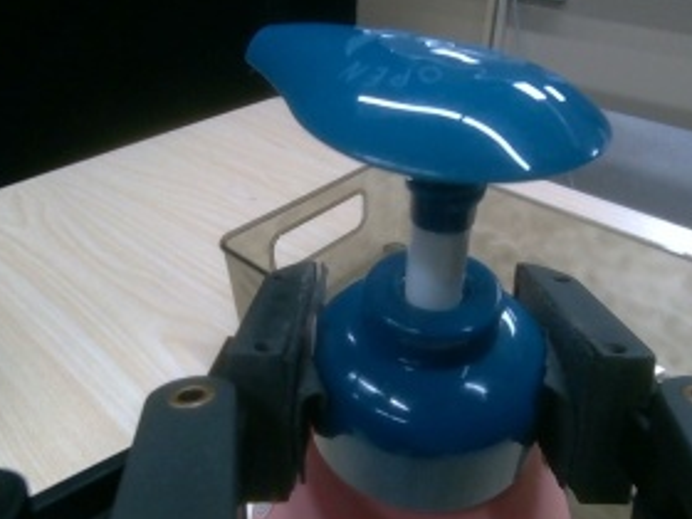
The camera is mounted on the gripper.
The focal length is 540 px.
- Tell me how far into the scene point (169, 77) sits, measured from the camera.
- About 1247 millimetres
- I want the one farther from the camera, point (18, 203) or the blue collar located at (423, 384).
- Point (18, 203)
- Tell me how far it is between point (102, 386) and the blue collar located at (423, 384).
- About 289 millimetres
